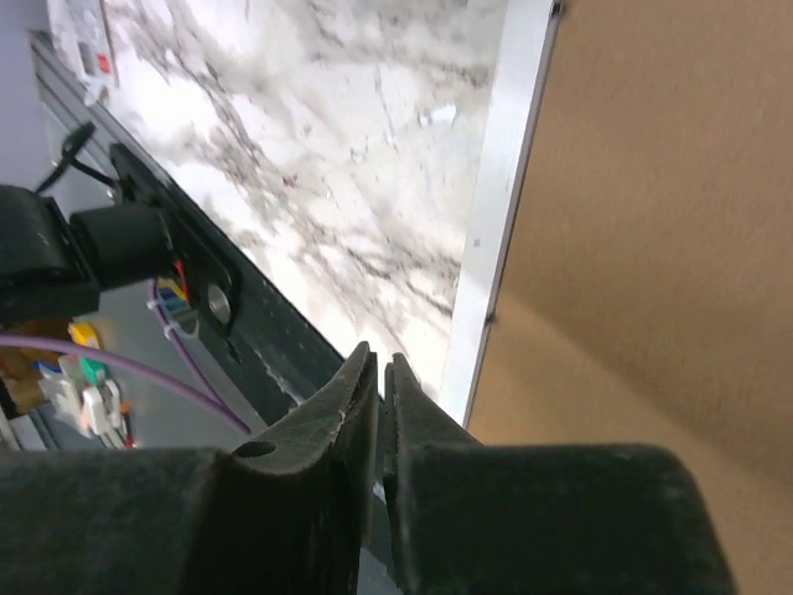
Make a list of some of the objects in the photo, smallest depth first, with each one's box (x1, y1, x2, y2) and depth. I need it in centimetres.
1. brown cardboard panel: [470, 0, 793, 594]; 14.7 cm
2. silver metal strip: [439, 0, 563, 426]; 15.5 cm
3. silver metal strip: [31, 35, 165, 174]; 47.6 cm
4. green plastic object: [79, 357, 109, 387]; 71.3 cm
5. silver metal strip: [0, 409, 21, 451]; 180.1 cm

